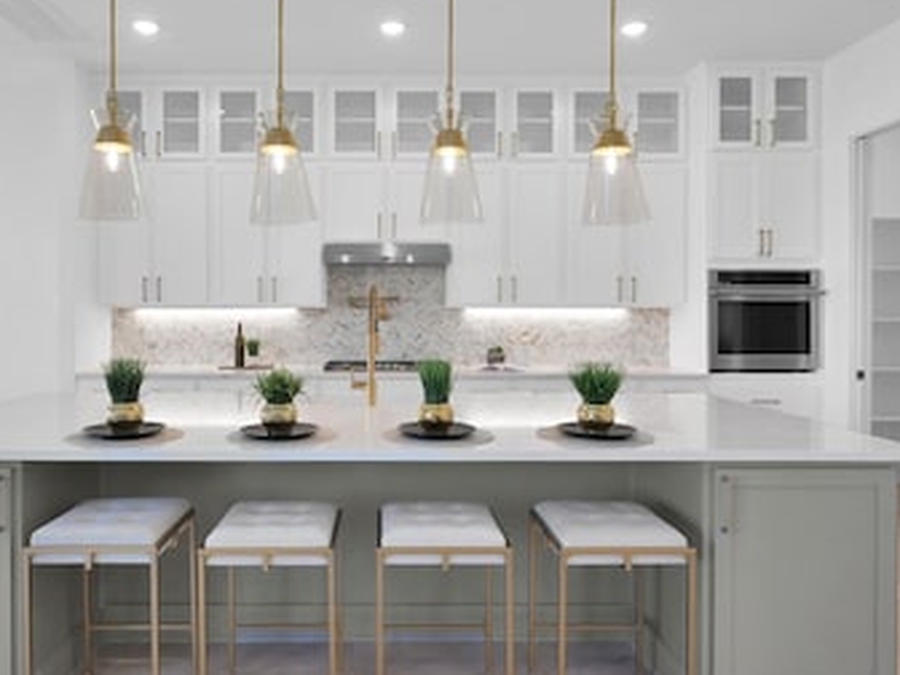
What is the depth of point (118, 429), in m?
2.51
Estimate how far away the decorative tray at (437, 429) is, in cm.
253.1
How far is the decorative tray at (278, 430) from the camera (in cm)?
253.7
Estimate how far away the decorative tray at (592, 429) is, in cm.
252.6
